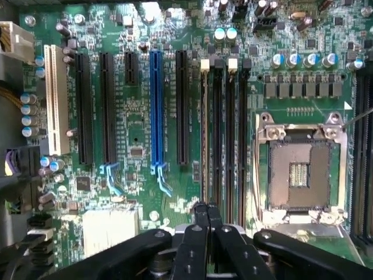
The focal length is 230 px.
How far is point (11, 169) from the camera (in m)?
0.16
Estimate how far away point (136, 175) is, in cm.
19.5
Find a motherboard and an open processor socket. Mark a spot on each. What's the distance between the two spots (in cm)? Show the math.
Motherboard: at (139, 128), depth ≈ 19.2 cm
Open processor socket: at (299, 169), depth ≈ 18.8 cm
Offset across the image ≈ 13.7 cm
Depth offset = 19.2 − 18.8 = 0.4 cm
Total distance = √(offset across the image² + depth offset²) = √(13.7² + 0.4²) = 13.7 cm
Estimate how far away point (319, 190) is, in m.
0.19
